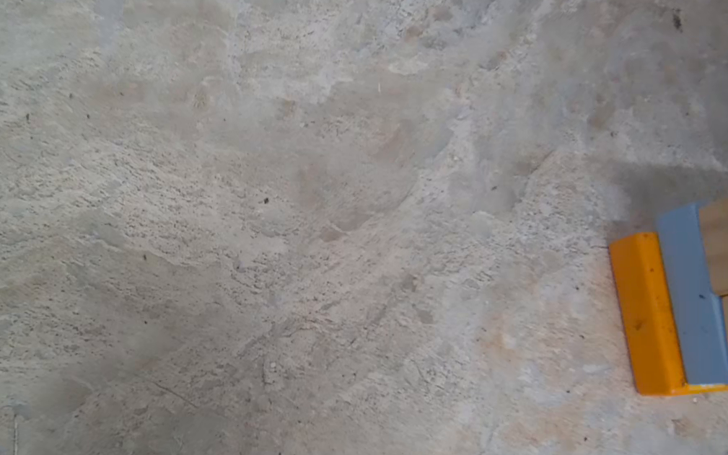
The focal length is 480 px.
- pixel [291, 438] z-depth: 6 inches
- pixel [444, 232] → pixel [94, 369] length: 6 inches
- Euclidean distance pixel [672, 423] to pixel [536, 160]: 4 inches
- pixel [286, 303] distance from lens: 7 inches
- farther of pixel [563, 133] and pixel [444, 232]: Pixel [563, 133]
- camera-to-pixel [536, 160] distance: 9 inches
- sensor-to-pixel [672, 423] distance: 9 inches
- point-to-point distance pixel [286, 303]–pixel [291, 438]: 2 inches
